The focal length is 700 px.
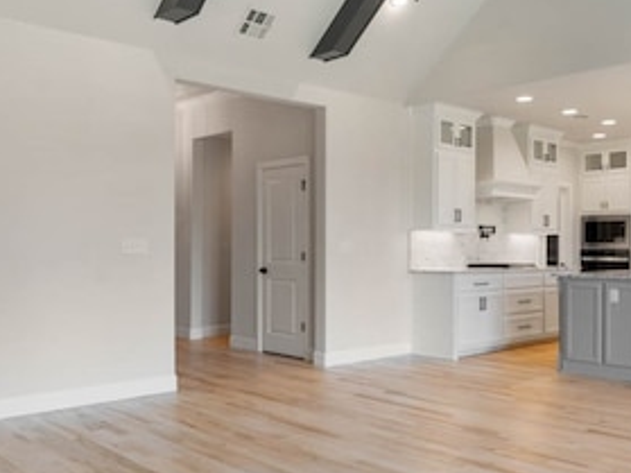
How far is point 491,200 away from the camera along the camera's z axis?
8.99 m

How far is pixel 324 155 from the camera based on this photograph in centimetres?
709

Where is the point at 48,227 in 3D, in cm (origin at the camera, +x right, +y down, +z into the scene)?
(-193, -6, 531)

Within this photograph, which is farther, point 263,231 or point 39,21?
point 263,231

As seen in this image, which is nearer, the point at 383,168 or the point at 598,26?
the point at 598,26

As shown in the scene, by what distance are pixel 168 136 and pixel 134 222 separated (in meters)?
0.77

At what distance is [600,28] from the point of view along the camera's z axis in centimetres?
584

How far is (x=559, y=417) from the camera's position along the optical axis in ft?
15.6

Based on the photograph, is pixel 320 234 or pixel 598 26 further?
pixel 320 234

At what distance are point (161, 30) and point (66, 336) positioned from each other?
2.46 metres

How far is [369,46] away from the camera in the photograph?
22.0 ft

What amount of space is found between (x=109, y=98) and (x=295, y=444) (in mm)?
3088

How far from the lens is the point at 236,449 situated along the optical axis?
164 inches

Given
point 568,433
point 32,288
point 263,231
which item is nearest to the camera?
point 568,433

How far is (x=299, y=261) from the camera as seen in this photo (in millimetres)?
7603

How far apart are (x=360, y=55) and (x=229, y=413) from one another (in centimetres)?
361

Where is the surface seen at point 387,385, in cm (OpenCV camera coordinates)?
(64, 129, 601)

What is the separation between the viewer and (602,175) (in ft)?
32.5

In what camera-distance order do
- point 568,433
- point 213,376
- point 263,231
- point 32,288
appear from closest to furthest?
point 568,433 → point 32,288 → point 213,376 → point 263,231

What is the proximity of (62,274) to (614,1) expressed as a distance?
489cm

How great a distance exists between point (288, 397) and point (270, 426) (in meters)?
0.93

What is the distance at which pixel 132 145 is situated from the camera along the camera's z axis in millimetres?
5745

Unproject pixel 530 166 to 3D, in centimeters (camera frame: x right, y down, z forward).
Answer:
(278, -90, 892)
